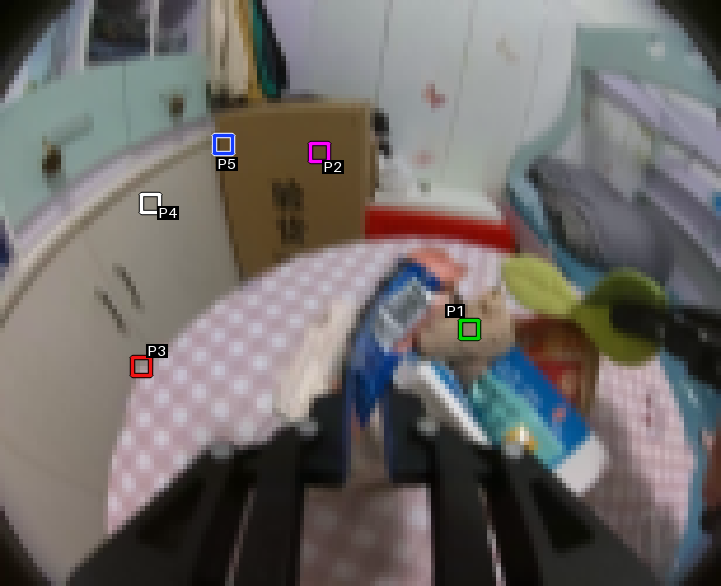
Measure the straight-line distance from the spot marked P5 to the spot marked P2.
Roughly 29.1 cm
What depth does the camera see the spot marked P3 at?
Roughly 17.6 cm
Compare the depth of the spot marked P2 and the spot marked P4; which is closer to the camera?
The spot marked P4
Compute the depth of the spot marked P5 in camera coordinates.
Roughly 63.6 cm
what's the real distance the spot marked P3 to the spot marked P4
Roughly 48.1 cm
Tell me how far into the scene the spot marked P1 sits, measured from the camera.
Roughly 14.9 cm
